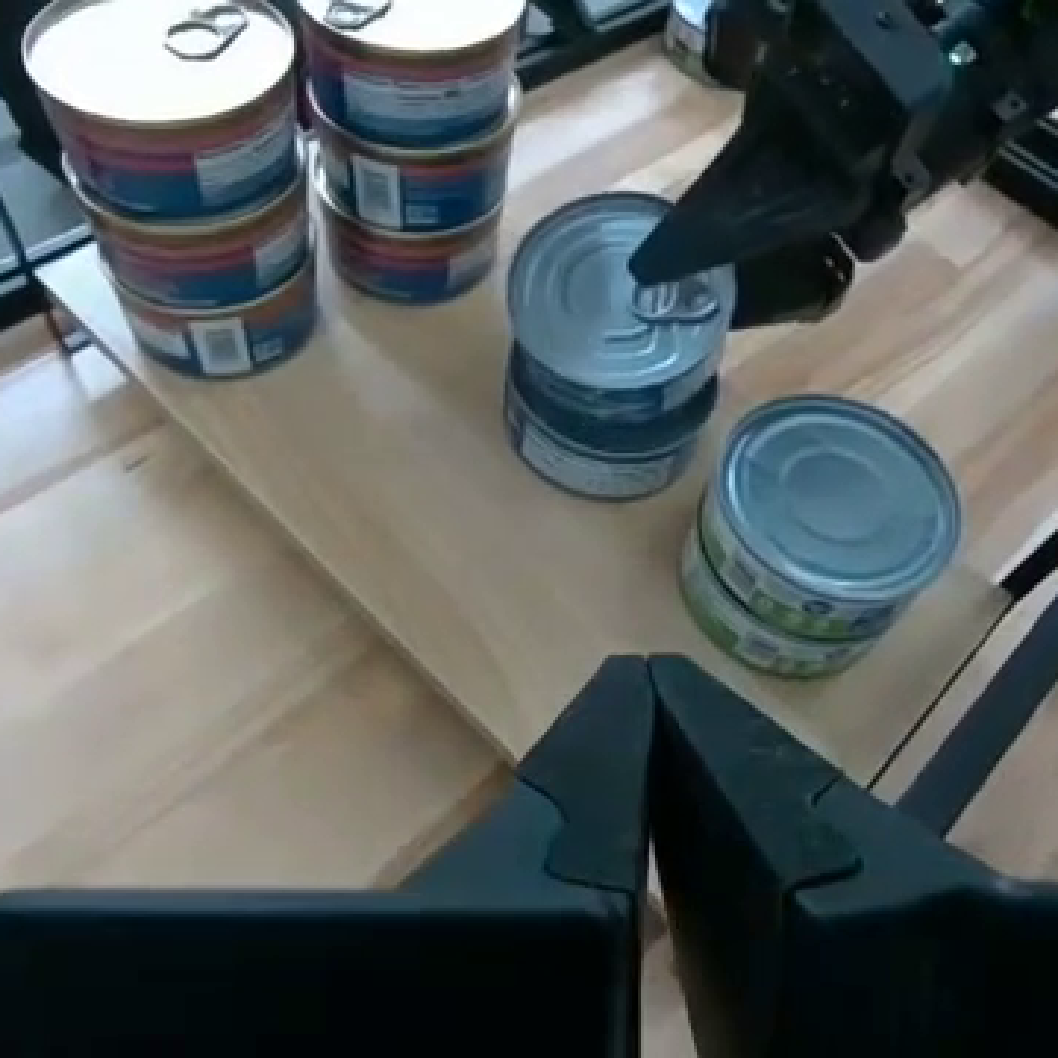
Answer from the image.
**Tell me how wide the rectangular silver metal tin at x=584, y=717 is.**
There isn't a rectangular silver metal tin in this view.

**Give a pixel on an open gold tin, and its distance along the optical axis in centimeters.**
I don't see the open gold tin anywhere in the frame.

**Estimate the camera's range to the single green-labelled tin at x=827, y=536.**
31.9 centimetres

